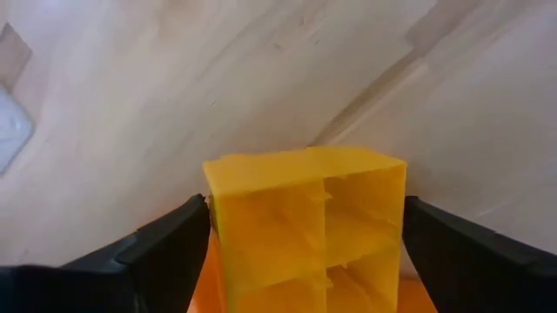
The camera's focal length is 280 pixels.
### How much distance separates the camera from the yellow block at x=306, y=228? Tell me briefly.
Looks like 0.093 m.

